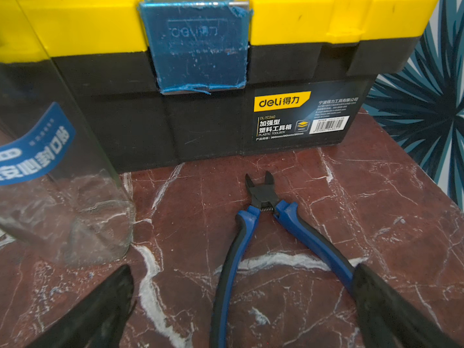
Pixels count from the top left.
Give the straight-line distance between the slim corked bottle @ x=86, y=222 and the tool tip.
Around 110 mm to the slim corked bottle @ x=86, y=222.
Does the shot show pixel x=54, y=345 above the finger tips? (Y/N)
N.
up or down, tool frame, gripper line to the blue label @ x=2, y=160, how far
About 43 mm up.
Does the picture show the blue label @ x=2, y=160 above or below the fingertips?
In the picture, the blue label @ x=2, y=160 is above the fingertips.
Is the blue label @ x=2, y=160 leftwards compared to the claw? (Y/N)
Y
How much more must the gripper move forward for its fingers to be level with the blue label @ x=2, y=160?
Close to 17 mm.
